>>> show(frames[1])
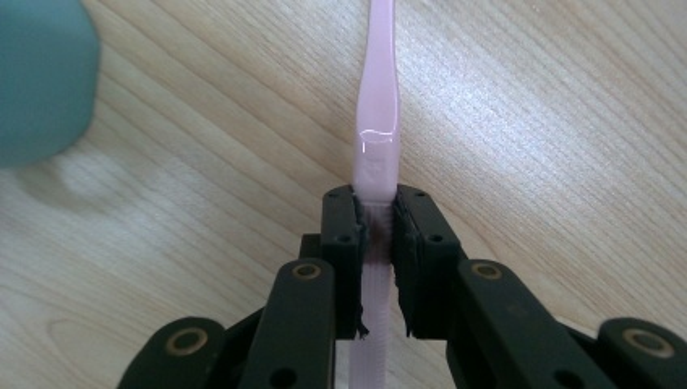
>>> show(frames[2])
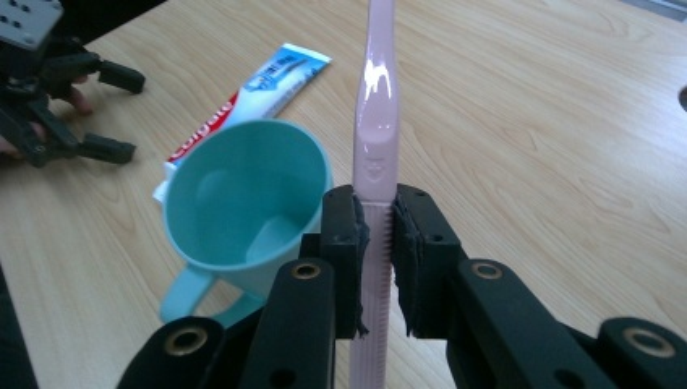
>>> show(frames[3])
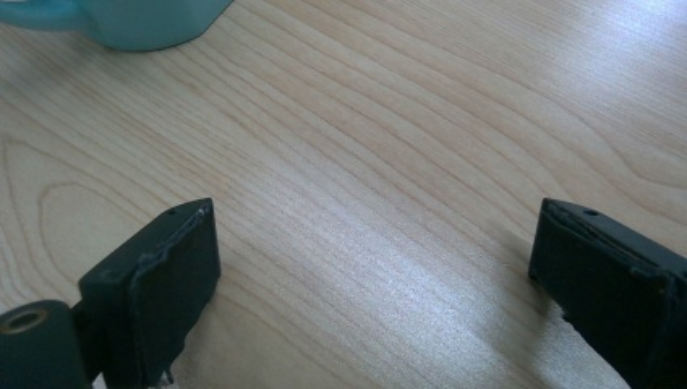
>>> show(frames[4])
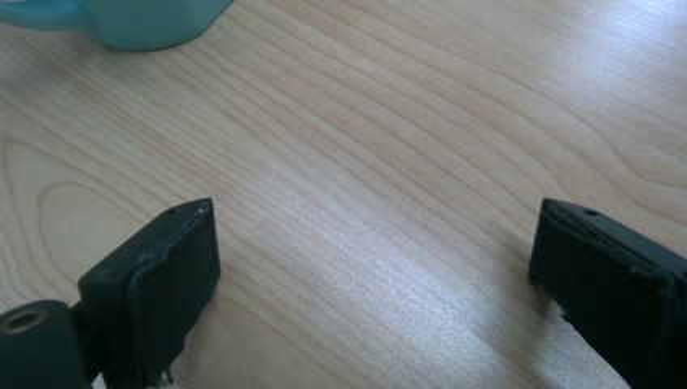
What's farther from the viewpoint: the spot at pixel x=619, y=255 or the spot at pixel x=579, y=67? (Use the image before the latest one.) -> The spot at pixel x=579, y=67.
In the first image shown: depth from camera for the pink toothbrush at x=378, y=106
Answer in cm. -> 9.3 centimetres.
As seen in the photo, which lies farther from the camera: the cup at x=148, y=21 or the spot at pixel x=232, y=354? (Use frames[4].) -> The cup at x=148, y=21.
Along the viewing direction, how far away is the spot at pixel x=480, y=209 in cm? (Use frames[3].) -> 10.9 centimetres.
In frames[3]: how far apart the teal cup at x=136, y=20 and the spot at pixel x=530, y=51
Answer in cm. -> 15.4 centimetres.
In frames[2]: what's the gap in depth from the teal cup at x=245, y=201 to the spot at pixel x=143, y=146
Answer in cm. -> 10.7 centimetres.
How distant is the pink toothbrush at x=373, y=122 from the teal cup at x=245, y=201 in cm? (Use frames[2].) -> 16.0 centimetres.
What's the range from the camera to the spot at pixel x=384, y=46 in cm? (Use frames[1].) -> 11.0 centimetres.
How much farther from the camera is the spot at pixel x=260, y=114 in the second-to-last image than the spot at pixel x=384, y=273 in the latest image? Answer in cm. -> 2.6 centimetres.
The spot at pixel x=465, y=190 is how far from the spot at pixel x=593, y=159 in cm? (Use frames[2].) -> 10.3 centimetres.
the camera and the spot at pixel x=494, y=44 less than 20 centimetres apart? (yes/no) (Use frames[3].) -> Yes.
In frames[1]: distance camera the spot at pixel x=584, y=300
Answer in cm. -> 13.6 centimetres.
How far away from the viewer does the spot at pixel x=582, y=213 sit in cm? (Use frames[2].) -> 25.2 centimetres.
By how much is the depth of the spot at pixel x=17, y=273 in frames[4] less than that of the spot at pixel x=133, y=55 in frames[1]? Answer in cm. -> 2.2 centimetres.
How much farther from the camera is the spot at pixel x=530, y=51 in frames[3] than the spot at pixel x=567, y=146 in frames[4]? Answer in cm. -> 2.1 centimetres.
